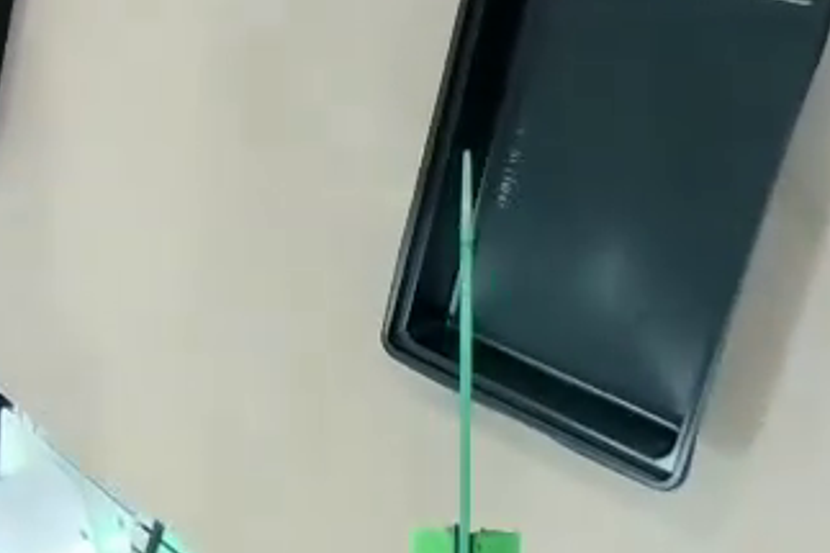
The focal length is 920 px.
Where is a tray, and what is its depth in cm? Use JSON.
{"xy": [635, 52], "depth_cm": 33.3}
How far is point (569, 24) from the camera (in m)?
0.35
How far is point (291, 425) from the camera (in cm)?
46.0
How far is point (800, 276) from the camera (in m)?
0.31
